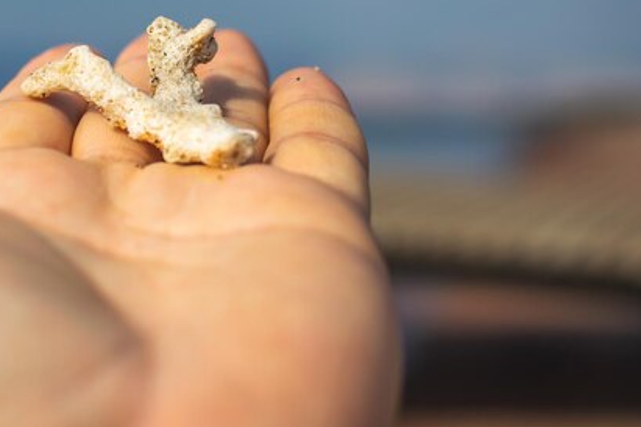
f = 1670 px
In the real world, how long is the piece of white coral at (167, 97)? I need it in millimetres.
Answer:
It comes to about 41 millimetres.
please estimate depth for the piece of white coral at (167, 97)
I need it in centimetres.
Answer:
Close to 31.3 centimetres.
